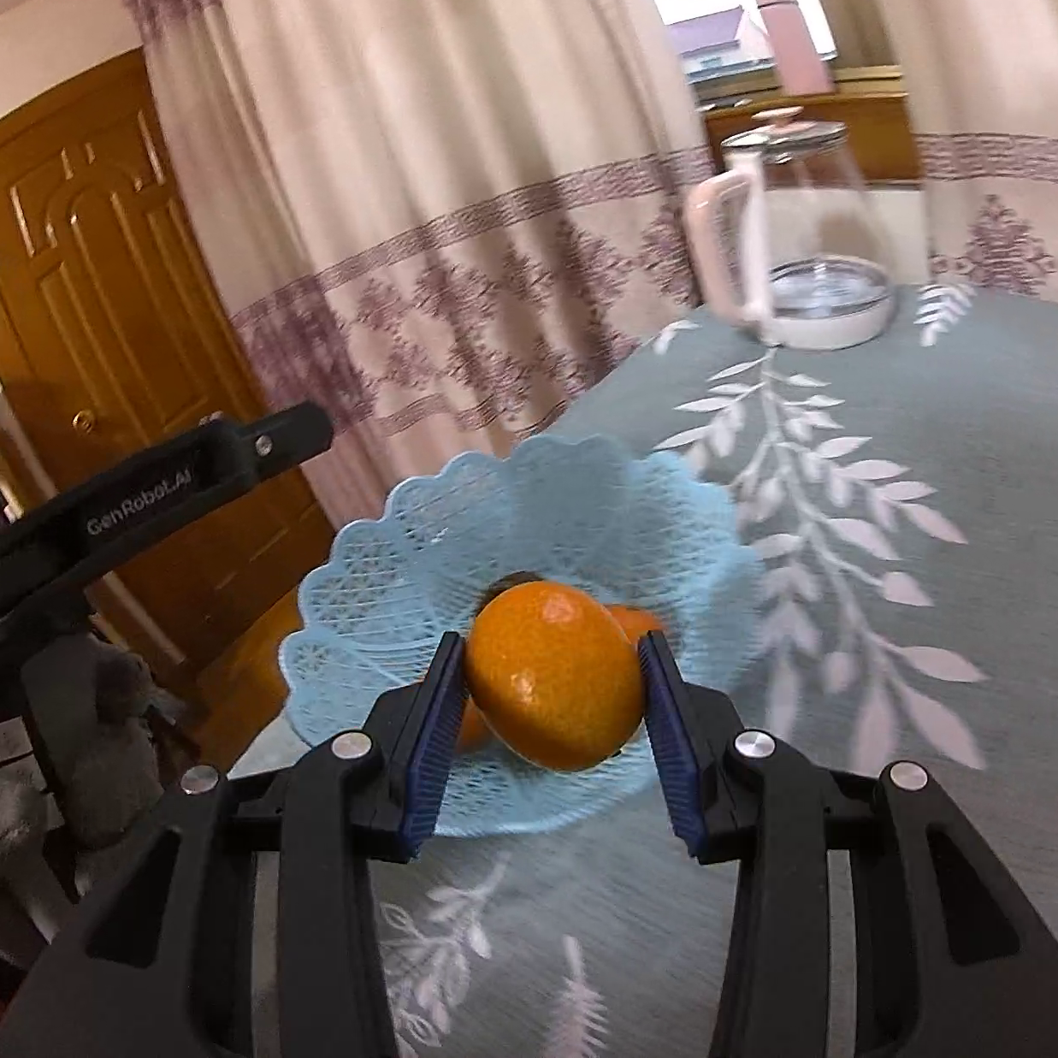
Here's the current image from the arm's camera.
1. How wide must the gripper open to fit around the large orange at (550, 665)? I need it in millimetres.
35 mm.
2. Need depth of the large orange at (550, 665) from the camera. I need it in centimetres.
10.3 cm.
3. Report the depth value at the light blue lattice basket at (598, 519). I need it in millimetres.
289 mm.
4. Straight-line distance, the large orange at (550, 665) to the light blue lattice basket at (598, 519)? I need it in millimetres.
189 mm.
